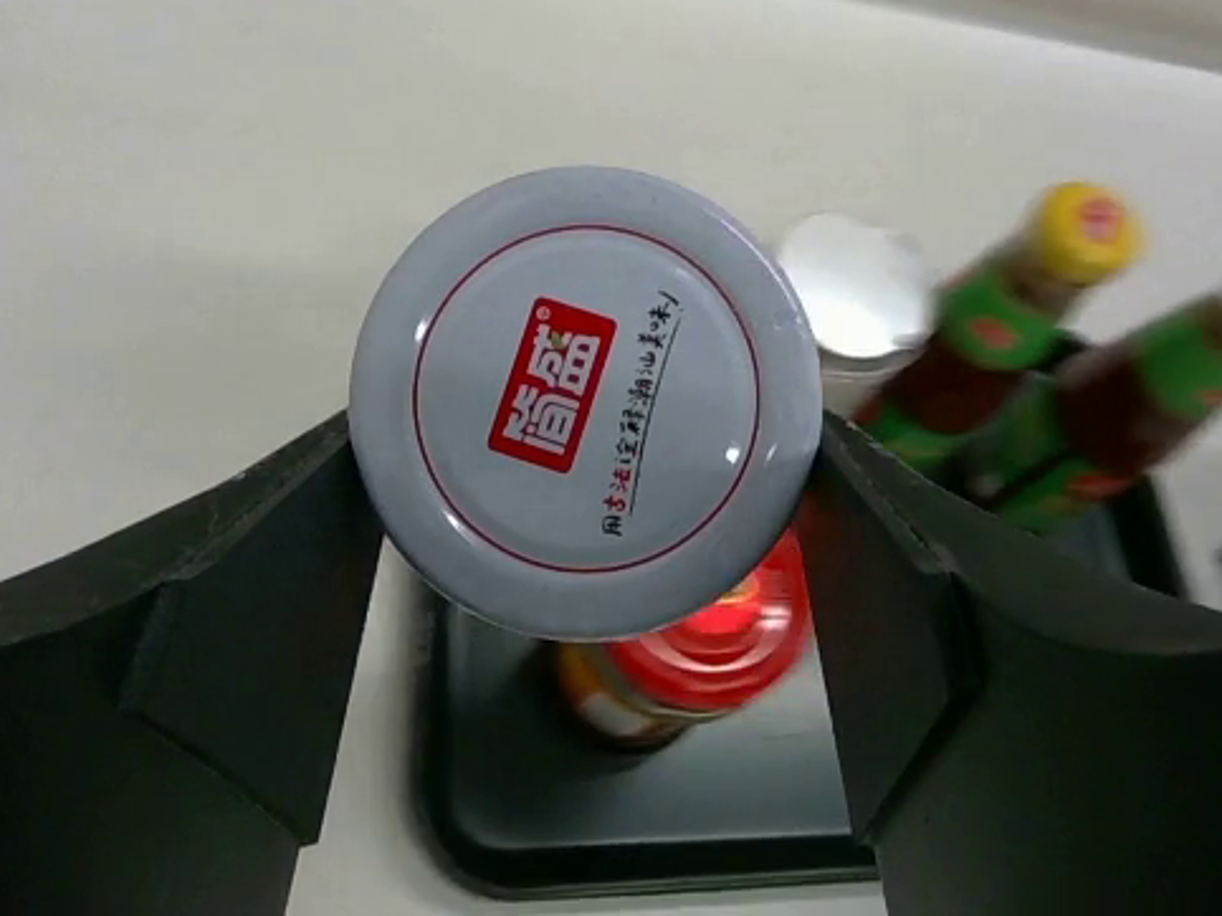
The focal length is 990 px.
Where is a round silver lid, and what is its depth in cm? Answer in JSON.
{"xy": [585, 385], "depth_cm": 12.5}
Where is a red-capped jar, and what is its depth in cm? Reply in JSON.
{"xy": [636, 689], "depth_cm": 27.1}
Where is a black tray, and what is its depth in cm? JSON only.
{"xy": [530, 808], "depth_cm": 36.2}
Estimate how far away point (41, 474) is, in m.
0.387
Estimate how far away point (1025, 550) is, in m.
0.089
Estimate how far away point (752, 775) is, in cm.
38.4
